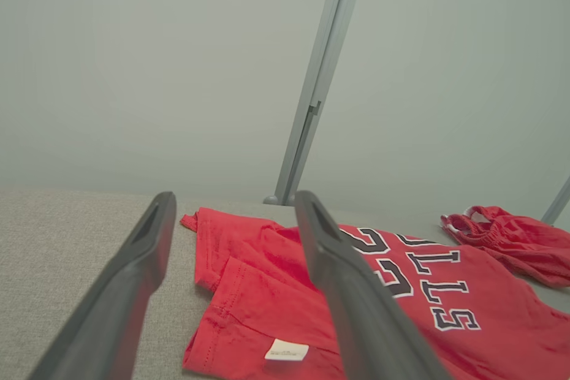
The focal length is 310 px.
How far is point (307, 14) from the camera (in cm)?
64.4
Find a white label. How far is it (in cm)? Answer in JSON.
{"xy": [288, 351], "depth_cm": 22.2}
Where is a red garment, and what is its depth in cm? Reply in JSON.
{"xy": [539, 250], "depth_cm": 40.7}
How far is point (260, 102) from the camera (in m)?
0.705
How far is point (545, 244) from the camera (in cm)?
43.9
